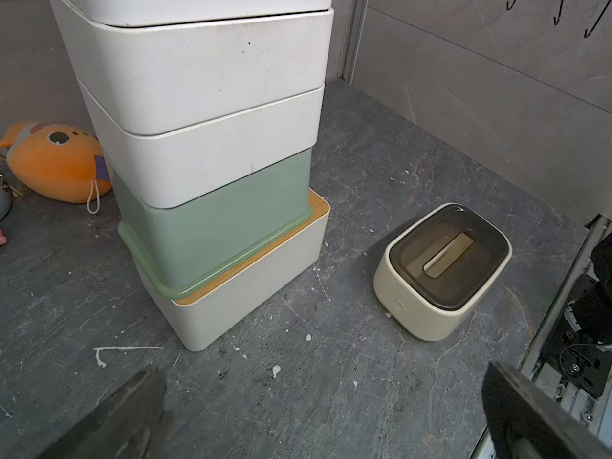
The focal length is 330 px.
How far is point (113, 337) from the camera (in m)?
0.364
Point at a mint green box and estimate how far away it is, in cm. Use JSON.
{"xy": [186, 242], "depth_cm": 28.1}
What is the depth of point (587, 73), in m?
0.616
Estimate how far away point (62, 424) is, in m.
0.304
